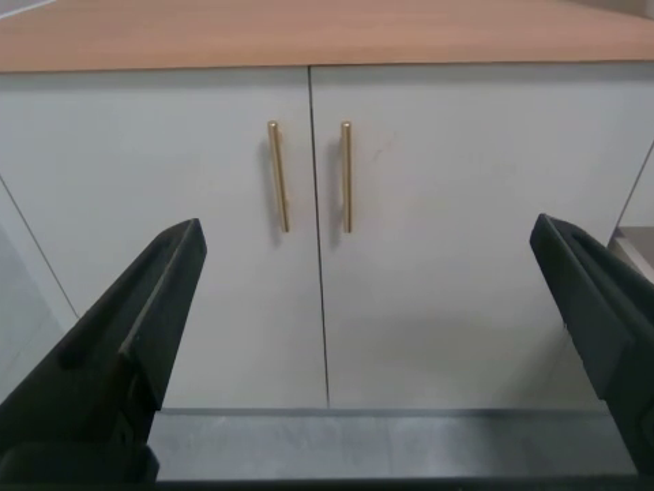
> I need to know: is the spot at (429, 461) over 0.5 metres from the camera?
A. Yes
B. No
A.
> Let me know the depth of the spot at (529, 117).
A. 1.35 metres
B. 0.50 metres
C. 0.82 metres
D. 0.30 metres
B.
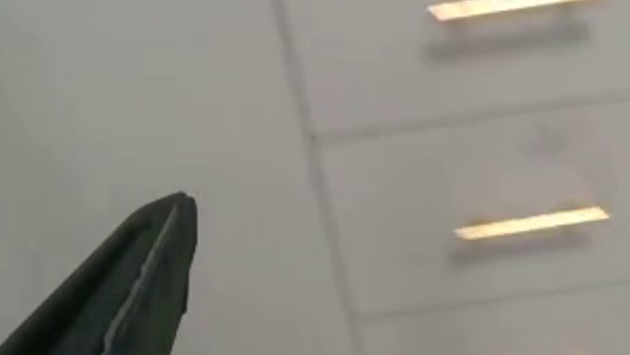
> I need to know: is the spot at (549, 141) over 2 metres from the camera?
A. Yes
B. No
B.
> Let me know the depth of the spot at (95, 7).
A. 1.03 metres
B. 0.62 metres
B.
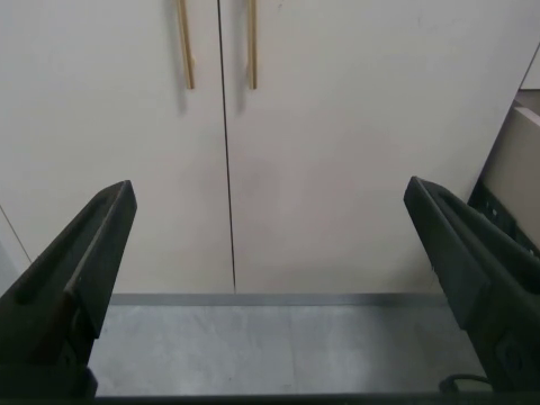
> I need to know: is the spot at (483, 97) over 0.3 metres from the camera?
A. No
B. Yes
B.
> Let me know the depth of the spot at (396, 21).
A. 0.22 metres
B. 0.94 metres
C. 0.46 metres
C.
